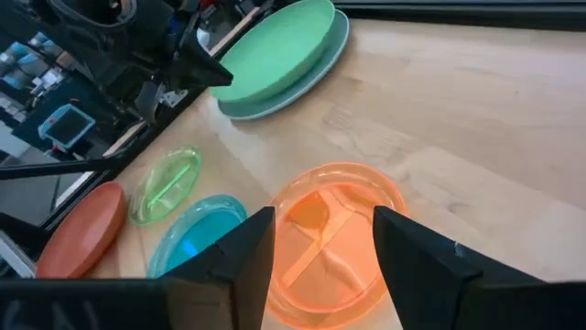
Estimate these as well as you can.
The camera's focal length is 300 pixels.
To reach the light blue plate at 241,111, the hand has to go left.
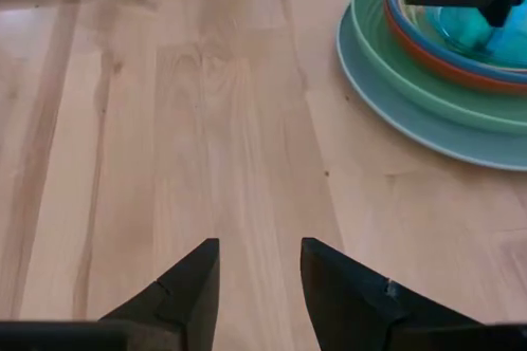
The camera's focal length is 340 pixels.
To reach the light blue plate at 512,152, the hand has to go right.
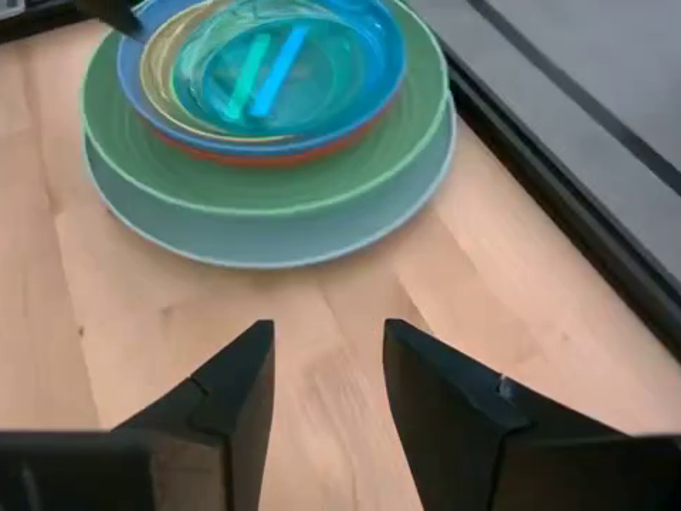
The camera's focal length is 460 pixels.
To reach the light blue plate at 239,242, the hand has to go left.
